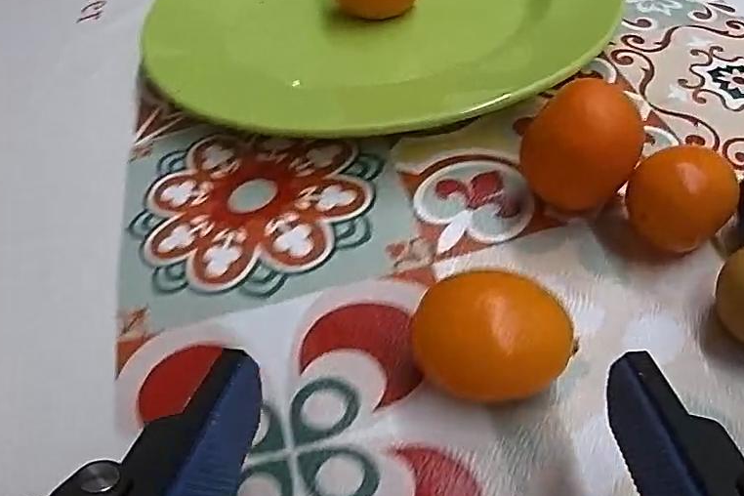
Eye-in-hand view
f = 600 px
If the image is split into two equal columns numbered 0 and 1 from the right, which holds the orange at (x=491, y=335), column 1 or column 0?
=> column 0
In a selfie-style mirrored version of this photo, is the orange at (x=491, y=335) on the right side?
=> no
